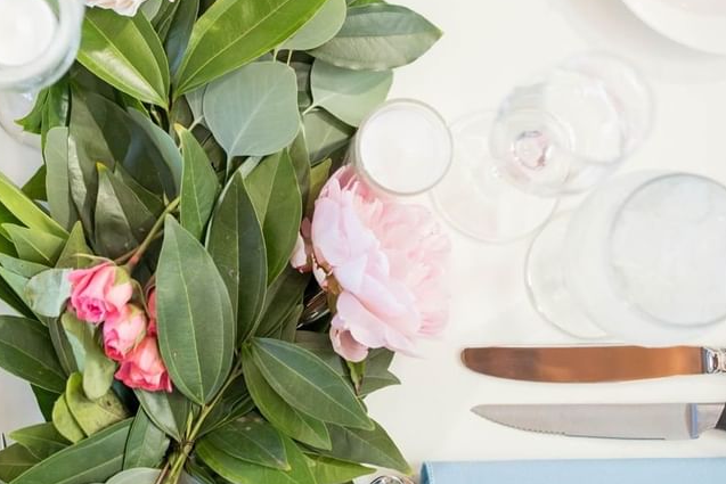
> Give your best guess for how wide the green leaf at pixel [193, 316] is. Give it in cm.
3.7 centimetres
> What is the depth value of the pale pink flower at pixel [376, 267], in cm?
88.8 centimetres
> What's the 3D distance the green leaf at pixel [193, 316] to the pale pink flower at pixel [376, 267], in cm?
9.9 centimetres
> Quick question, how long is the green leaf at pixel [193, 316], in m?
0.095 metres
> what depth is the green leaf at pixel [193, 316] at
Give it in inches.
35.1 inches
